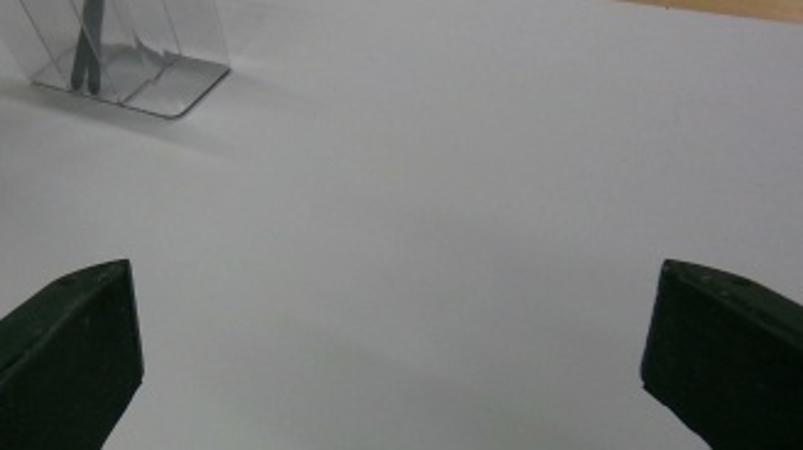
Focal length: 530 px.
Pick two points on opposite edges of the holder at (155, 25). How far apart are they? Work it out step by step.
Actual span ≈ 13.2 cm
Edge pixels: (1, 35), (221, 35)
Span in pixels = 221 - 1 = 220 px
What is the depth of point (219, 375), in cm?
19.5
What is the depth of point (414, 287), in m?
0.21
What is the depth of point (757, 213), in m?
0.22
